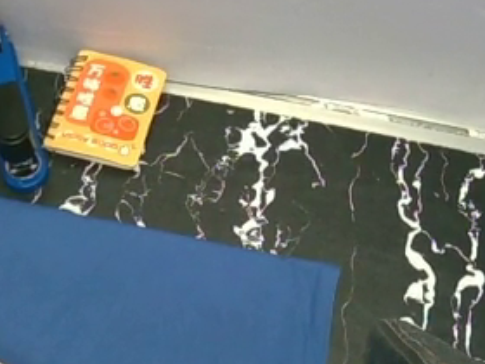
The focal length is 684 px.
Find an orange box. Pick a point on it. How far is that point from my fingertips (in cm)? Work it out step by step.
Where the fingertips would meet: pixel (164, 331), depth ≈ 14.9 cm
Orange box: pixel (106, 111), depth ≈ 57.6 cm
Ahead = object depth − fingertip depth = 57.6 − 14.9 = 42.7 cm
Right of the fingertips ≈ -7.3 cm
Down from the fingertips ≈ -13.7 cm
Straight-line distance = √(ahead² + right² + down²) = √(42.7² + (-7.3)² + (-13.7)²) = 45.4 cm
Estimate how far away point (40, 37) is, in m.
0.598
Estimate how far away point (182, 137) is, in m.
0.582
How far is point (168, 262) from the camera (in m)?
0.525
